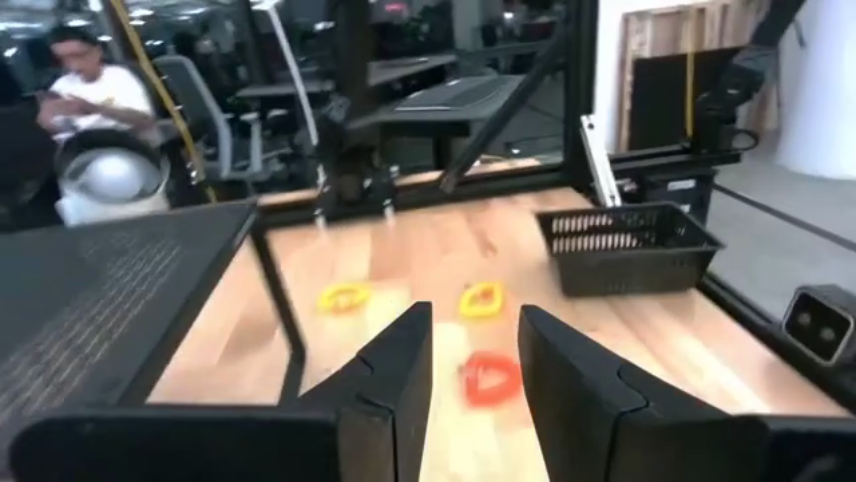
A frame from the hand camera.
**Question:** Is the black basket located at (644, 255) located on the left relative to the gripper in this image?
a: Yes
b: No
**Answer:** b: No

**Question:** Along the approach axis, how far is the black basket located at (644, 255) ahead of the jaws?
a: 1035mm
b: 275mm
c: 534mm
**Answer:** b: 275mm

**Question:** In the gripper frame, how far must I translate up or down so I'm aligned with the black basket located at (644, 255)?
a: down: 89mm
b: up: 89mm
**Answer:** a: down: 89mm

